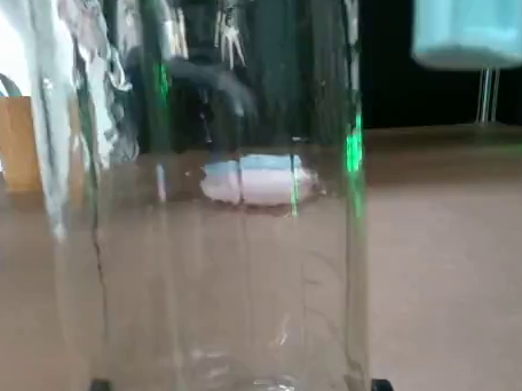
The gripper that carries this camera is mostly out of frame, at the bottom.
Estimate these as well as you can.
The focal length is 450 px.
> The gripper tips — how far from the lid near (471, 13) (inches)? Return JSON.
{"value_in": 9.9}
